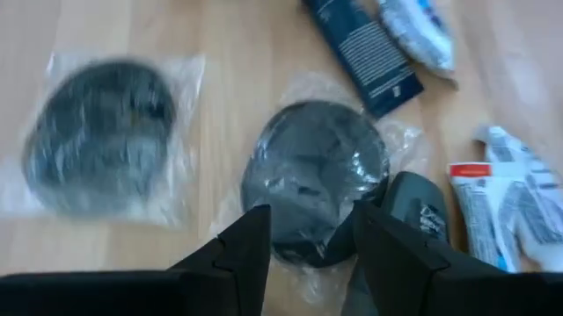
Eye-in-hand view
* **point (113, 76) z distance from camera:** 17.2 cm
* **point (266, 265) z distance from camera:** 9.2 cm
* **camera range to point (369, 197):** 15.5 cm
